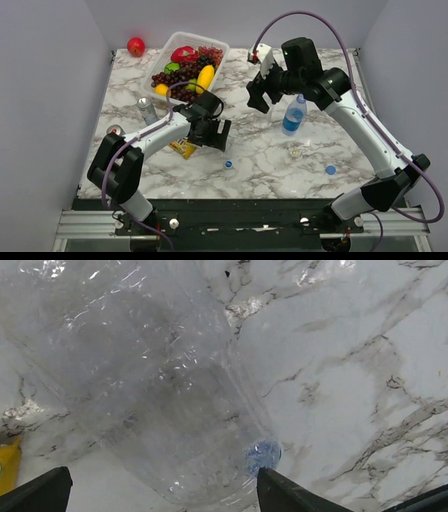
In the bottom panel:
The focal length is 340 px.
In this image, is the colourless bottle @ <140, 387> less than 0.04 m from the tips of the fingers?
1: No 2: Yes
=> 1: No
